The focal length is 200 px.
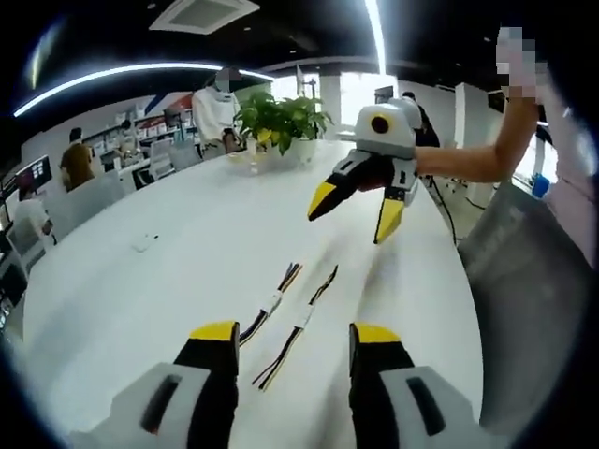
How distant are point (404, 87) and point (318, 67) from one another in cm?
244.7

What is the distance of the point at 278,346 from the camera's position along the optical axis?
17.4 cm

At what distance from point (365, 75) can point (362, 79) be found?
178 mm

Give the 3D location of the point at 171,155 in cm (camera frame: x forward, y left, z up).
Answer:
(218.2, 174.4, 107.3)

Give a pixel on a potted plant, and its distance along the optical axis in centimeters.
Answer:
(281, 117), 62.0 centimeters

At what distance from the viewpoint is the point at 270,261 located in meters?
0.288

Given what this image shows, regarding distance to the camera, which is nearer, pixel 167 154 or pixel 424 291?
pixel 424 291

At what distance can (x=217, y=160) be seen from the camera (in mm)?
1093

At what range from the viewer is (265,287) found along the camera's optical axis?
0.244 m

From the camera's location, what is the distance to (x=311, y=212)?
20.6 cm

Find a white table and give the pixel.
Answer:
[169,270]

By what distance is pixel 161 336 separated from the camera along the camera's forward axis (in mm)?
168

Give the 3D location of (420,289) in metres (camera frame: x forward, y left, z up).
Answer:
(0.222, -0.168, -0.077)

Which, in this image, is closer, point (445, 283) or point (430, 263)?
point (445, 283)

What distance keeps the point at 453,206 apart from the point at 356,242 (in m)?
3.249

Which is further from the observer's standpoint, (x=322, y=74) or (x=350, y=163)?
(x=322, y=74)

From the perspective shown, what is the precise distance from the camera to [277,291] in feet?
0.726

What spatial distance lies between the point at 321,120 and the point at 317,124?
5.4 cm

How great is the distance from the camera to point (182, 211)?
1.496 feet
